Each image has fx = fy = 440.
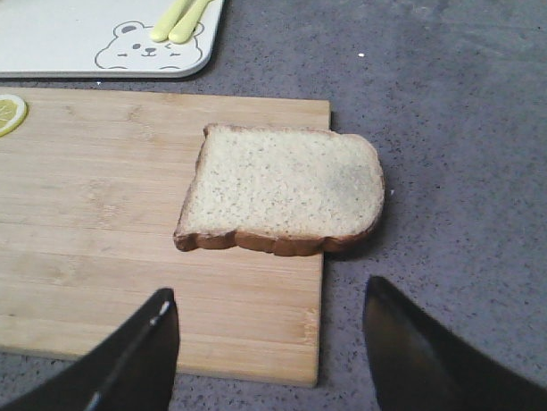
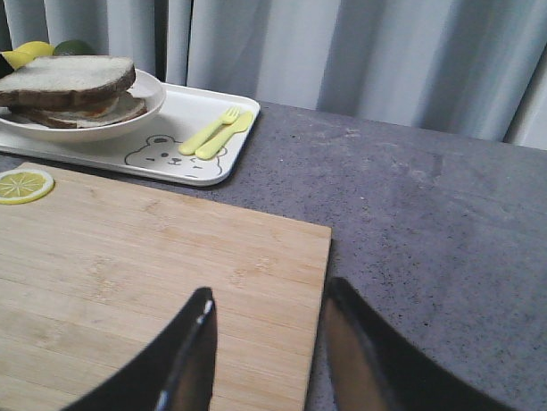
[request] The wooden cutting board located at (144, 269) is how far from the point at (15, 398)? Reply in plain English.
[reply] distance from the point at (15, 398) to the wooden cutting board located at (144, 269) is roughly 12.2cm
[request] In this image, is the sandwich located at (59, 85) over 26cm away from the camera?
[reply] Yes
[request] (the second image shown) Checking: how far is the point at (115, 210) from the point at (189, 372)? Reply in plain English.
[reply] The point at (189, 372) lies at a distance from the point at (115, 210) of about 35.5cm.
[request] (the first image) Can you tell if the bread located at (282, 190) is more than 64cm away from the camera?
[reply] No
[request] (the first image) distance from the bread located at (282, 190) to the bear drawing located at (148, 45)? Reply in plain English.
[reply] The direct distance between the bread located at (282, 190) and the bear drawing located at (148, 45) works out to 27.4cm.
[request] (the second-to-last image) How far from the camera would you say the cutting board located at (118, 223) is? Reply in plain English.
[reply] Seen from the camera, the cutting board located at (118, 223) lies at a depth of 31.9cm.
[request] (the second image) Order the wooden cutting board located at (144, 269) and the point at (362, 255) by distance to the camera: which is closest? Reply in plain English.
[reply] Between the wooden cutting board located at (144, 269) and the point at (362, 255), the one that comes first in depth is the wooden cutting board located at (144, 269).
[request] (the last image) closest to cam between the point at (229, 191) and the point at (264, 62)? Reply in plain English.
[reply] From the camera's viewpoint, the closer of the point at (229, 191) and the point at (264, 62) is the point at (229, 191).
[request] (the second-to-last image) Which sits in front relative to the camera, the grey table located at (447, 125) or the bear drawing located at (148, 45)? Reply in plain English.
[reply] The nearer to the camera, of the grey table located at (447, 125) and the bear drawing located at (148, 45), is the grey table.
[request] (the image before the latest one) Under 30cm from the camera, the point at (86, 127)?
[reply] No
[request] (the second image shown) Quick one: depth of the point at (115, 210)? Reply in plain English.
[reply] As far as I can tell, the point at (115, 210) is 40.6cm from the camera.
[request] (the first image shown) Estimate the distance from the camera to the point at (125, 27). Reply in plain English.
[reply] The distance from the camera to the point at (125, 27) is 49.9cm.
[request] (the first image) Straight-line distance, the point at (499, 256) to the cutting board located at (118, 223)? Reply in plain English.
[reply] In the real scene, the point at (499, 256) and the cutting board located at (118, 223) are separated by 26.9cm, point to point.
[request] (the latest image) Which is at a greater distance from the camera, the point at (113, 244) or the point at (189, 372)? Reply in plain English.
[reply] In terms of distance to the camera, between the point at (113, 244) and the point at (189, 372) the larger belongs to the point at (113, 244).
